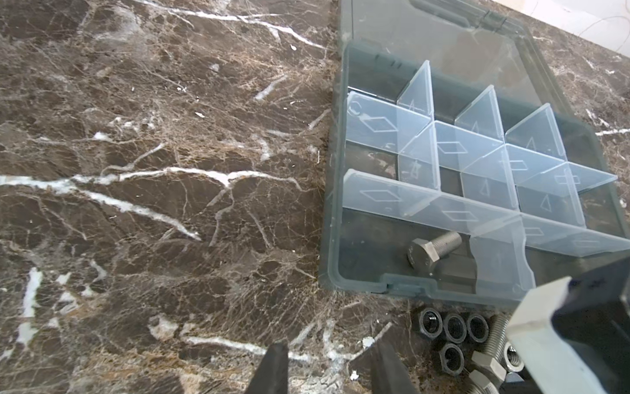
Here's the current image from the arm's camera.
Can you see whether point 344,105 or point 577,139 is farther from the camera?
point 577,139
what depth is point 28,243 at
19 cm
For the log: distance between point 32,289 and point 28,243?
3 cm
In the actual world, point 620,301 is how far from point 577,139?
32 cm
Give me the depth of point 32,289.
18 cm
